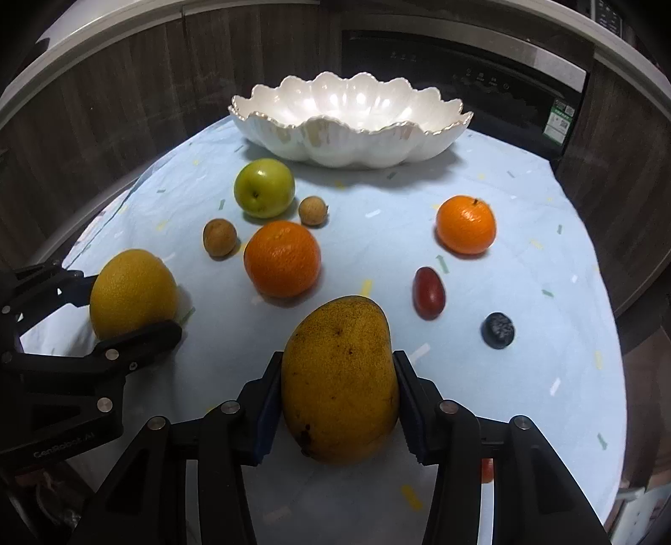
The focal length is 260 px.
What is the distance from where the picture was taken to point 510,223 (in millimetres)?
202

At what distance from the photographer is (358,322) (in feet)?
0.34

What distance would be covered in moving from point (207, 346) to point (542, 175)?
438 mm

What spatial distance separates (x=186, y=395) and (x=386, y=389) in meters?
0.10

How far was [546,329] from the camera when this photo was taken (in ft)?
0.43

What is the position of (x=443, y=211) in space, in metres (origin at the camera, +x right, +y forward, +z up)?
(0.077, 0.172, 0.045)

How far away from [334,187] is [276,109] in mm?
196

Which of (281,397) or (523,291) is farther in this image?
(523,291)

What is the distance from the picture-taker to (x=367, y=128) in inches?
12.68

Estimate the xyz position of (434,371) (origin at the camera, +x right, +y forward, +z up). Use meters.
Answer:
(0.052, 0.123, -0.052)

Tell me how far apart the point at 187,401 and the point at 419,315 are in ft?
0.46

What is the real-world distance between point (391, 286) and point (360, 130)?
12.1 centimetres

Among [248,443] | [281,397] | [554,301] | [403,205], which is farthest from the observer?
[403,205]

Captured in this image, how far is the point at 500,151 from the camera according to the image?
12.33 inches

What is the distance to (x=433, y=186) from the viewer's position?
9.25 inches

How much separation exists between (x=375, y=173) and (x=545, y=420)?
0.25 meters

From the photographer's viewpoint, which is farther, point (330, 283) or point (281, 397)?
point (330, 283)

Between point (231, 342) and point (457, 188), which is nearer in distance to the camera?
point (231, 342)

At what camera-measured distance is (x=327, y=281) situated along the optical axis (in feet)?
0.53

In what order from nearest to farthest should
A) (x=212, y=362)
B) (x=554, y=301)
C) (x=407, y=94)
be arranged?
(x=212, y=362) < (x=554, y=301) < (x=407, y=94)

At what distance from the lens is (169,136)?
0.43 m

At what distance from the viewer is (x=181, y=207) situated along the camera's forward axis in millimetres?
216

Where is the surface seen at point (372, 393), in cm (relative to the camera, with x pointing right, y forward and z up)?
(1.3, 8.2, -4.1)
